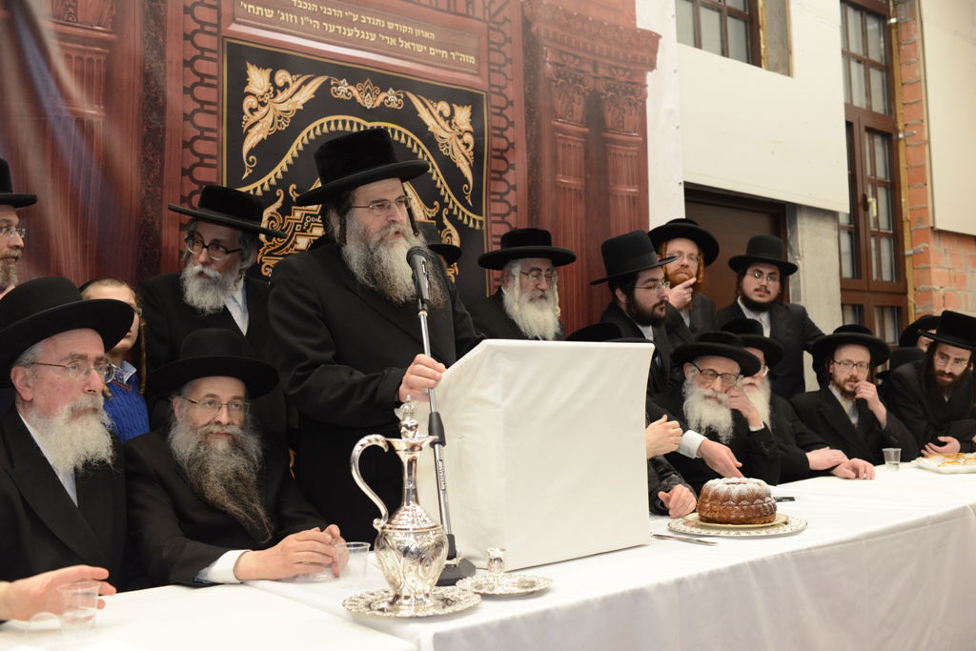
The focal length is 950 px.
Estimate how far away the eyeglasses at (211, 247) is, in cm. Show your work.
Opposite edges: (186, 237), (237, 253)
Physical size ≈ 14.4 cm
Apparent size = √((237 − 186)² + (253 − 237)²) = 53 px
Distance from the camera = focal length × physical size / apparent size = 950 × 14.4 / 53 = 258.1 cm
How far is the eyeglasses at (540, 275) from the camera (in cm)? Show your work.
Opposite edges: (520, 274), (557, 275)
Physical size ≈ 13.6 cm
Apparent size = √((557 − 520)² + (275 − 274)²) = 37 px
Distance from the camera = focal length × physical size / apparent size = 950 × 13.6 / 37 = 349.2 cm
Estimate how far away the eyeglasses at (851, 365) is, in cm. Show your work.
Opposite edges: (832, 362), (871, 367)
Physical size ≈ 17.0 cm
Apparent size = √((871 − 832)² + (367 − 362)²) = 39 px
Distance from the camera = focal length × physical size / apparent size = 950 × 17.0 / 39 = 414.1 cm
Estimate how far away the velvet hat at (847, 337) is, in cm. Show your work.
Opposite edges: (810, 348), (890, 351)
Physical size ≈ 31.9 cm
Apparent size = √((890 − 810)² + (351 − 348)²) = 80 px
Distance from the camera = focal length × physical size / apparent size = 950 × 31.9 / 80 = 378.8 cm
